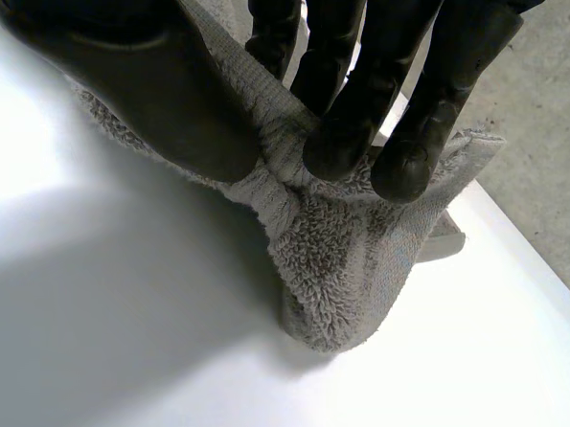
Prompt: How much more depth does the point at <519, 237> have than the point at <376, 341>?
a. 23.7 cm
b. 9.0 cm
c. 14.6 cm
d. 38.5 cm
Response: d.

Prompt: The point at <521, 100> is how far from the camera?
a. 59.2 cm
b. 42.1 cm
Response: a.

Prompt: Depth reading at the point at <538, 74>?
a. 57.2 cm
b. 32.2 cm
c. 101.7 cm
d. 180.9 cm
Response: a.

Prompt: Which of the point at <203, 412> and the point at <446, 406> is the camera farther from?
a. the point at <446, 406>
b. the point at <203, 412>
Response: a.

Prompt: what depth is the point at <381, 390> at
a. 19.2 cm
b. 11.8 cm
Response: a.

